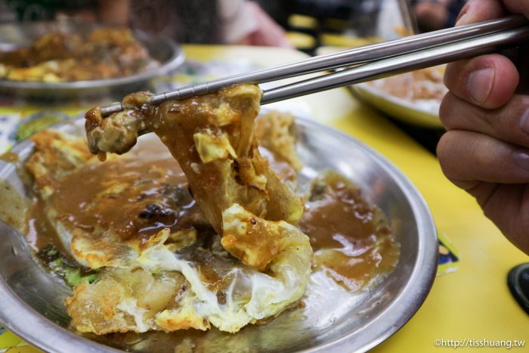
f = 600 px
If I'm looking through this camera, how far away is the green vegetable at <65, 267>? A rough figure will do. 11 inches.
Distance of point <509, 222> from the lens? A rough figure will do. 12 inches.
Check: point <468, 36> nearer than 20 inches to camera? Yes.
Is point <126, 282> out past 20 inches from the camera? No.
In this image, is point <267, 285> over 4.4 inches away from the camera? Yes.
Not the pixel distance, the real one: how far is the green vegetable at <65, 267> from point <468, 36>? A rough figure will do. 8 inches.
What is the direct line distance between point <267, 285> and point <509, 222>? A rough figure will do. 5 inches.
